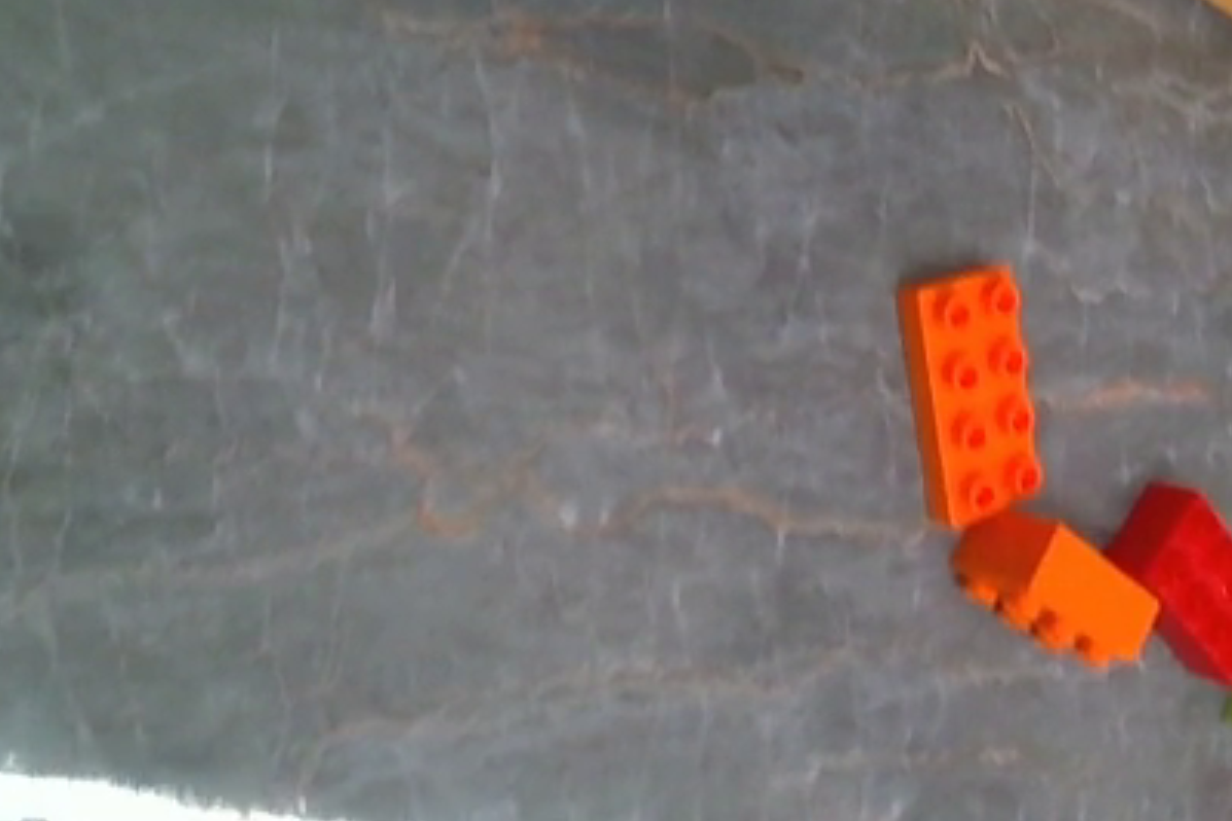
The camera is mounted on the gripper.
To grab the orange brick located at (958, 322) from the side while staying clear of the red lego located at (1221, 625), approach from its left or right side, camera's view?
Left.
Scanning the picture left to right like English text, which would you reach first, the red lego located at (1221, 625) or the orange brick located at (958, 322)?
The orange brick.
